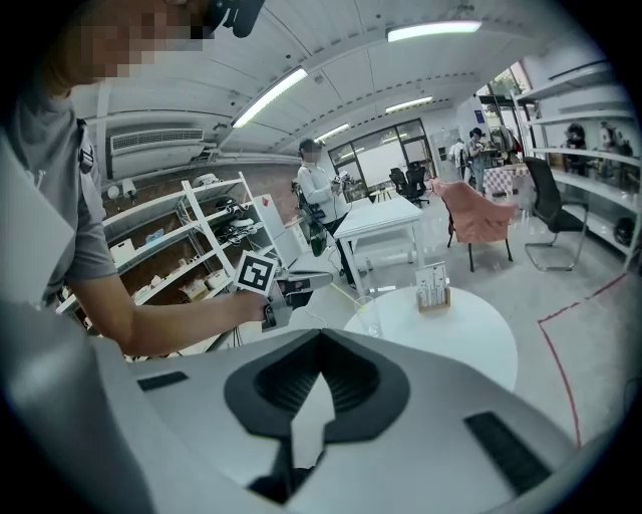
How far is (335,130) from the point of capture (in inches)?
106.06

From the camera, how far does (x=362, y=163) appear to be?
380.0 cm

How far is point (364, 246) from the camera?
1075 mm

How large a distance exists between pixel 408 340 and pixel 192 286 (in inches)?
75.89

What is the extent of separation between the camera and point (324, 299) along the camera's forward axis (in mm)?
1515

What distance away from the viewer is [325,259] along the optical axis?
236.8 cm

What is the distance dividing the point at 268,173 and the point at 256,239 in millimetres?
1905

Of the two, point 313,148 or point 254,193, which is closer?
point 313,148

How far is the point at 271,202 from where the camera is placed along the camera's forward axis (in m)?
2.525

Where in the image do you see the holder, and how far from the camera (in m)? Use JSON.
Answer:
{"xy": [433, 287], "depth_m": 0.363}

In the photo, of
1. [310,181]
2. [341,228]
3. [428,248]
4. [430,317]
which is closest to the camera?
[430,317]

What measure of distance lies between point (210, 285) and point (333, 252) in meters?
1.807

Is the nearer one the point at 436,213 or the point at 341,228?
the point at 341,228

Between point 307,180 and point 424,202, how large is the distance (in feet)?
10.011

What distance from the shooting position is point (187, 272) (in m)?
1.537

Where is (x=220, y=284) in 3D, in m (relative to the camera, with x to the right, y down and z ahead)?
(-1.155, 0.283, 1.526)

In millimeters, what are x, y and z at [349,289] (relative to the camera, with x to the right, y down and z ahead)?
(278, 301, 1490)

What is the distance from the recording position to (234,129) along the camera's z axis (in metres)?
1.594
